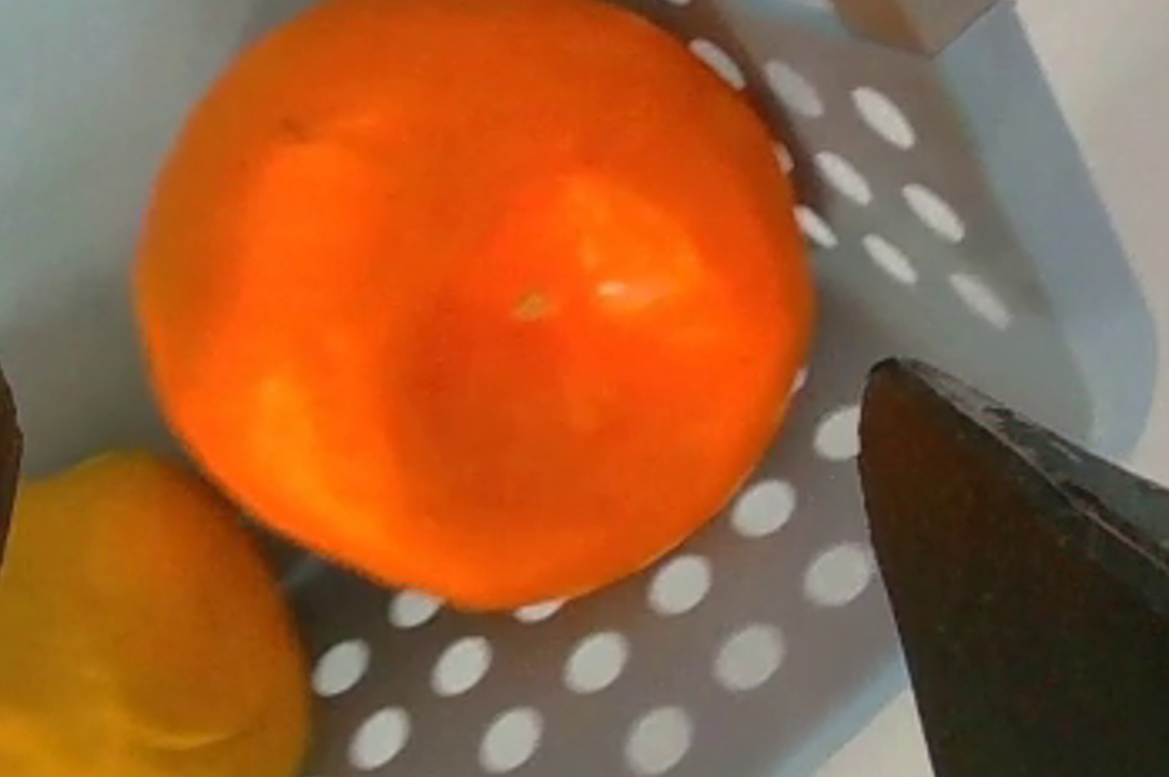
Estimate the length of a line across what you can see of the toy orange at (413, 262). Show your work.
Actual size ~ 8.0 cm
Opposite edges: (163, 170), (785, 399)
Size in pixels = sqrt((785 - 163)**2 + (399 - 170)**2) = 663 px
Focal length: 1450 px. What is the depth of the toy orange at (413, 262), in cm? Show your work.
Distance = focal length * actual size / size in pixels = 1450 * 8.0 / 663 = 17.5 cm
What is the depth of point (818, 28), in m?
0.154
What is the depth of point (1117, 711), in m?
0.092
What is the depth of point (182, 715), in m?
0.171
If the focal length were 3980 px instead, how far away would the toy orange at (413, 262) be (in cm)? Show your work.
Distance = focal length * actual size / size in pixels = 3980 * 8.0 / 663 = 48.0 cm
